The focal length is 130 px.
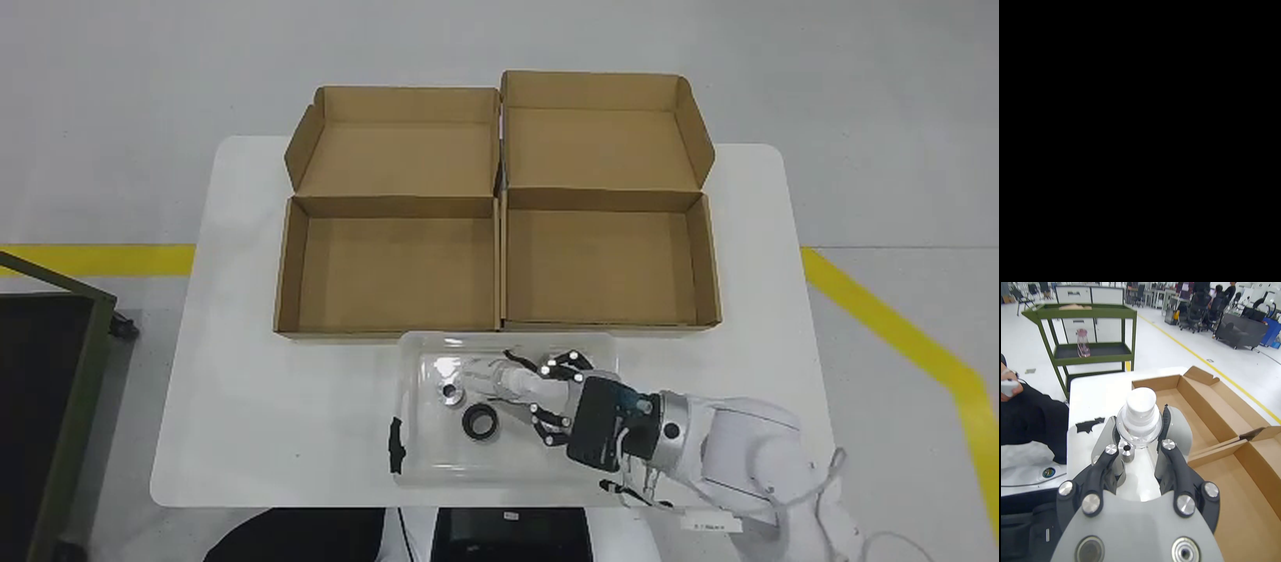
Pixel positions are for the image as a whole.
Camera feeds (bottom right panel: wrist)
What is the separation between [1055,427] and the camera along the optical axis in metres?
0.479

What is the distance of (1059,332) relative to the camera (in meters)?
2.395

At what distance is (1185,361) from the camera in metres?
2.032

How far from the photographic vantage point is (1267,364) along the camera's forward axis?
88.71 inches

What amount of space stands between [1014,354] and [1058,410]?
2393 mm

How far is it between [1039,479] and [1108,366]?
5.423 ft

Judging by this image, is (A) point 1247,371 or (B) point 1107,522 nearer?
(B) point 1107,522

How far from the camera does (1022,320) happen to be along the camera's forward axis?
3.049 metres

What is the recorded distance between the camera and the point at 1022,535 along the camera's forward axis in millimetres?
450

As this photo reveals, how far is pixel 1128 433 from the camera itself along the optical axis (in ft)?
0.335

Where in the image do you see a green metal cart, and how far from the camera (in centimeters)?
(1084, 330), 101.1 centimeters

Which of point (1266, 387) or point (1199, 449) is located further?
point (1266, 387)

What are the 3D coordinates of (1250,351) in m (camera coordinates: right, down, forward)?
(2.548, -1.641, 2.654)

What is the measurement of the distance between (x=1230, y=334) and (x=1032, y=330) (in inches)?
174.26

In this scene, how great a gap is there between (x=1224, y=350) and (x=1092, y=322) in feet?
8.615

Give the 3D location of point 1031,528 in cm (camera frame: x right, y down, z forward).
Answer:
(-43.2, 42.2, 47.0)

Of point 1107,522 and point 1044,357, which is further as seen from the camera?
point 1044,357

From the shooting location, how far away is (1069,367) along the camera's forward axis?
5.574ft
